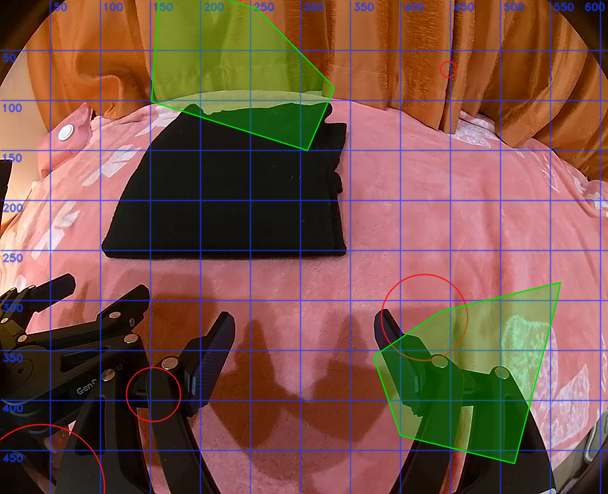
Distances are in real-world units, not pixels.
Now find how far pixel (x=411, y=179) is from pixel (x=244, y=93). ~38.0 cm
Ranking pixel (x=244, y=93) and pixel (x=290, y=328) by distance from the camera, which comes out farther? Pixel (x=244, y=93)
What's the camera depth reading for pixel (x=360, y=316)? ~15.4 cm
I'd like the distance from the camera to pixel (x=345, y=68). ~30.7 cm
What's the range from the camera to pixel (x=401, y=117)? ~35.3 cm
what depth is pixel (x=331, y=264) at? ~17.5 cm
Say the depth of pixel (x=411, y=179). ~24.3 cm
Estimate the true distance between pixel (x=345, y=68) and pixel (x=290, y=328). ~41.3 cm
